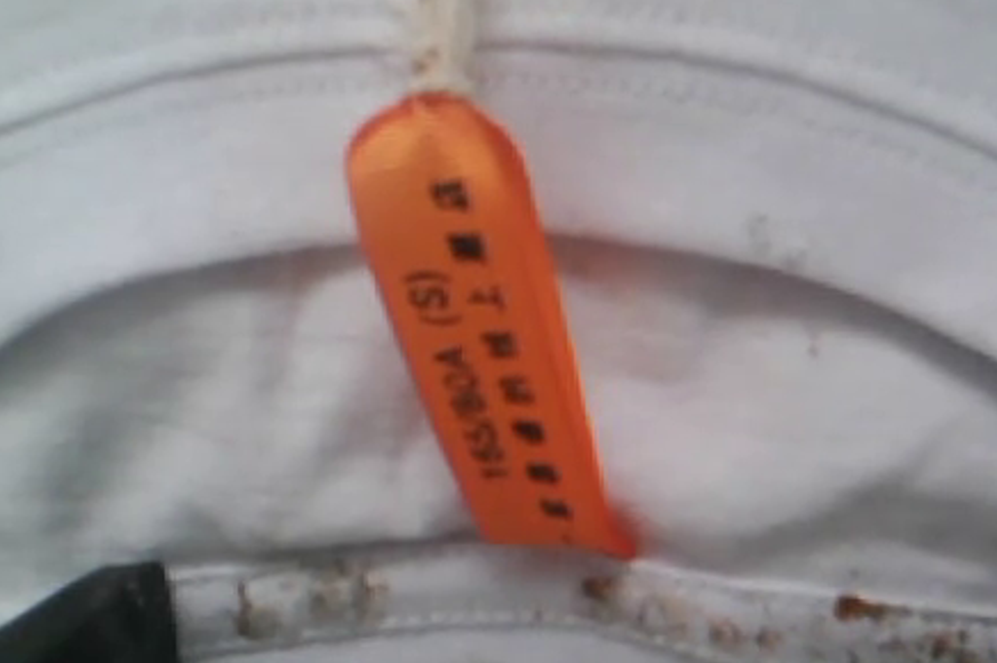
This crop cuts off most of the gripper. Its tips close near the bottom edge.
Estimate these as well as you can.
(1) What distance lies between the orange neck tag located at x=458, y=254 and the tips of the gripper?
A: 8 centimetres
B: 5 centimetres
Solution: B
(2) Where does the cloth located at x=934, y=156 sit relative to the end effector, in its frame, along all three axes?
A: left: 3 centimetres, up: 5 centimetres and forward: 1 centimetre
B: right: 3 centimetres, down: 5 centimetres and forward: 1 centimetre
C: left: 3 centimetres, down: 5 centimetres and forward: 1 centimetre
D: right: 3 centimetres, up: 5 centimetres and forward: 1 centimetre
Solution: D
